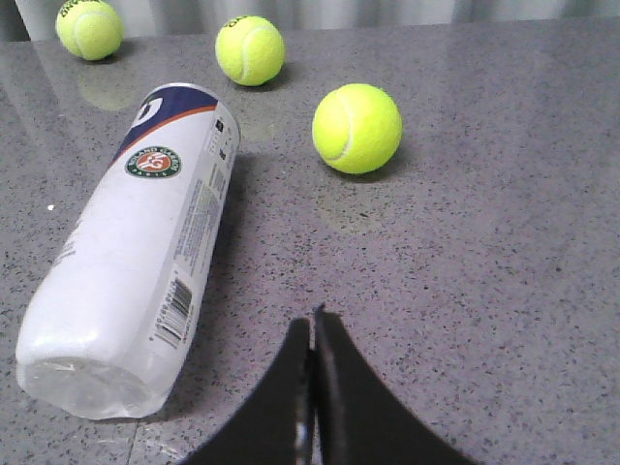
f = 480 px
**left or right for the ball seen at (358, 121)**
Right

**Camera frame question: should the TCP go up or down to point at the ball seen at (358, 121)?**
Up

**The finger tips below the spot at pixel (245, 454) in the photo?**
No

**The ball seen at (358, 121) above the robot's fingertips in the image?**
Yes

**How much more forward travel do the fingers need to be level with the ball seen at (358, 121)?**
Approx. 9.4 inches

